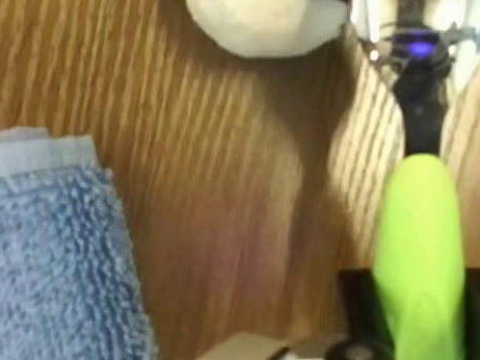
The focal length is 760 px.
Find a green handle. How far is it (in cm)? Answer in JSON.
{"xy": [417, 257], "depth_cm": 15.8}
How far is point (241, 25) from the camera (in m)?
0.195
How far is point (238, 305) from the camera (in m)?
0.220
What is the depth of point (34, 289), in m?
0.200
